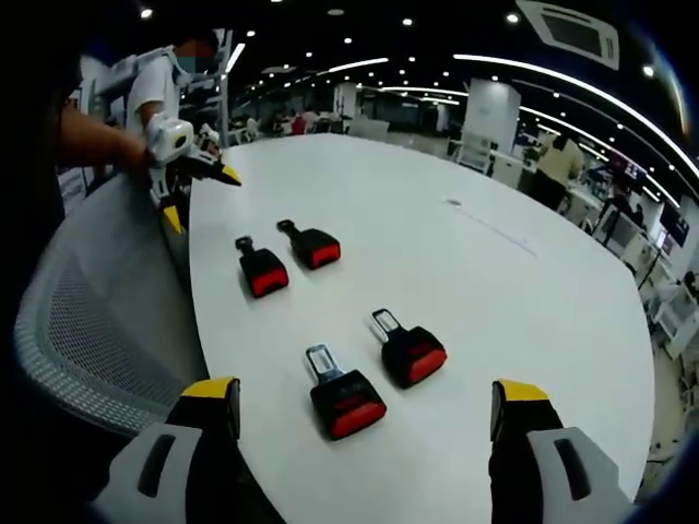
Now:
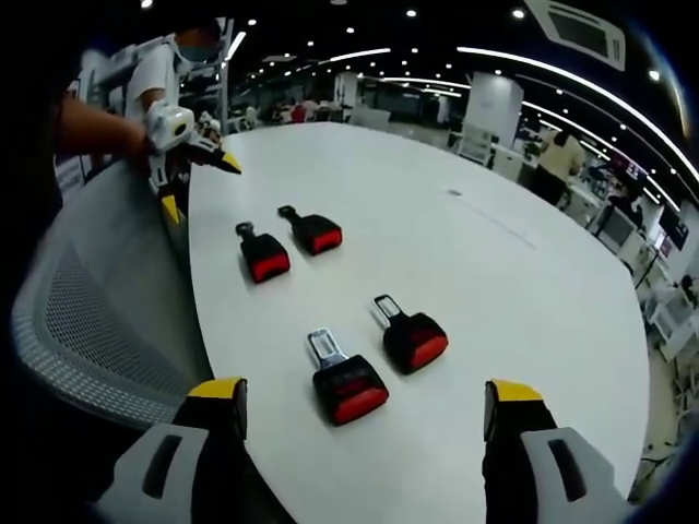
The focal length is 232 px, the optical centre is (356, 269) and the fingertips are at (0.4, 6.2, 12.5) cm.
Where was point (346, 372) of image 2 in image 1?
[344, 387]
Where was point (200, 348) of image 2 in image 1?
[201, 362]
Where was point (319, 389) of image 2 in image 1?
[317, 404]
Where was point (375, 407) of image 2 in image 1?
[372, 421]
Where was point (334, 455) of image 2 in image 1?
[333, 468]
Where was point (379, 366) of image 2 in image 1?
[376, 381]
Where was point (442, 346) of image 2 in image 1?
[441, 360]
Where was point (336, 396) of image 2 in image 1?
[334, 411]
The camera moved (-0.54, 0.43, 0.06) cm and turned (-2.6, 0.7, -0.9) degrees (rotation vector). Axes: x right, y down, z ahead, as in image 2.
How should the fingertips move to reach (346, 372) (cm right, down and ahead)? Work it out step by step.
Match in image 1: (344, 387)
Lens distortion: small
Corrected for the turn = (344, 387) rotated by (2.6, -0.7, 0.9) degrees = (340, 374)
Parallax in x = 340 - 346 = -6 px, too small to triangulate
Depth by eye: about 17.4 cm
Right of the camera: about -0.8 cm
Down from the camera: about 8.3 cm
Offset = (right, down, depth) - fingertips = (-0.8, 8.3, 17.4) - (0.4, 6.2, 12.5) = (-1.2, 2.1, 4.9) cm
Between the fingers? no
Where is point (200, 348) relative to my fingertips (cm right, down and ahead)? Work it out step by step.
Match in image 1: (201, 362)
Lens distortion: too large to triangulate
Depth by eye: about 20.4 cm
Right of the camera: about -17.3 cm
Down from the camera: about 8.8 cm
Offset = (right, down, depth) - fingertips = (-17.3, 8.8, 20.4) - (0.4, 6.2, 12.5) = (-17.7, 2.6, 7.9) cm
Between the fingers? no
